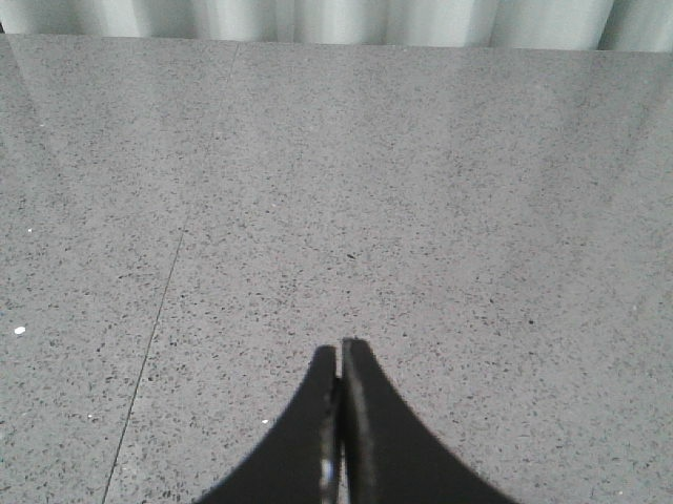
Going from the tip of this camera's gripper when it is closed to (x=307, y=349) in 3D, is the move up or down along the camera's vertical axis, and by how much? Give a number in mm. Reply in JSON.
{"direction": "down", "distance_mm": 34}

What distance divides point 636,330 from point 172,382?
0.941ft

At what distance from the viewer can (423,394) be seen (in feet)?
0.961

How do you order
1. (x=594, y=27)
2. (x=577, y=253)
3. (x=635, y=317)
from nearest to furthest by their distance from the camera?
(x=635, y=317), (x=577, y=253), (x=594, y=27)

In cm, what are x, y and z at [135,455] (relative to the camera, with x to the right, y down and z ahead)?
(-10.0, 10.9, 26.3)

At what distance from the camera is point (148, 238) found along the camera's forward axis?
0.375 meters

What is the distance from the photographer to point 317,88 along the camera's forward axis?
1.806 ft

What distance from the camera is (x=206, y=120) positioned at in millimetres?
497

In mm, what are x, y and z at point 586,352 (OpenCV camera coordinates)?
(154, 69, 319)

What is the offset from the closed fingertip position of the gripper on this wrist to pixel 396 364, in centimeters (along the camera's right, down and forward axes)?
(3.5, 4.2, 18.9)

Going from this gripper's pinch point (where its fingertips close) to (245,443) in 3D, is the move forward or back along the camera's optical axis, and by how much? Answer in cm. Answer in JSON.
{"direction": "forward", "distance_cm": 15.2}

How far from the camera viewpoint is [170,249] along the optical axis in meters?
0.369

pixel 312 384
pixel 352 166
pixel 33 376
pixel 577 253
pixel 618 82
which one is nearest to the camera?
pixel 312 384

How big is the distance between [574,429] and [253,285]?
208 millimetres

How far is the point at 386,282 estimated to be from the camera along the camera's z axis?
0.352 m

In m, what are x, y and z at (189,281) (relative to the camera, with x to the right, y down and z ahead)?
(-0.096, 0.028, 0.347)

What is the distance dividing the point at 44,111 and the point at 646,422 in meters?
0.541

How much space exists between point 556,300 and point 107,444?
0.283 meters

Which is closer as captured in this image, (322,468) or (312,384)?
(322,468)

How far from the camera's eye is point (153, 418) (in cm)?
27.7

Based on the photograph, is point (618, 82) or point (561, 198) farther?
point (618, 82)

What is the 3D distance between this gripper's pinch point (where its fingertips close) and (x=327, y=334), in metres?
0.206

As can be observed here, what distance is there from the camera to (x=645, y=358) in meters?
0.316

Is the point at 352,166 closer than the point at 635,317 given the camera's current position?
No

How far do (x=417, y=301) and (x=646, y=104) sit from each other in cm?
39.0

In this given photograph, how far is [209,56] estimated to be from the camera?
0.598 metres

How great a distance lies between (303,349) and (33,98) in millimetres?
402
